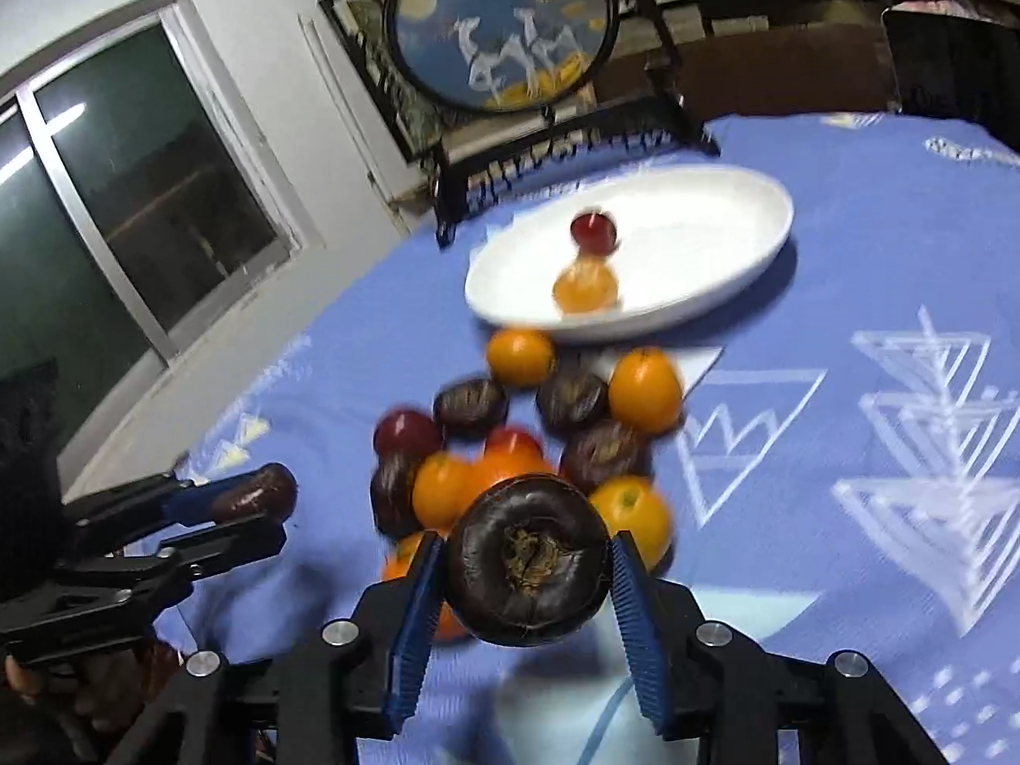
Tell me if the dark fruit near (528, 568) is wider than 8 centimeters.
no

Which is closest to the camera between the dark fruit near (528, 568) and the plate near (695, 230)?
the dark fruit

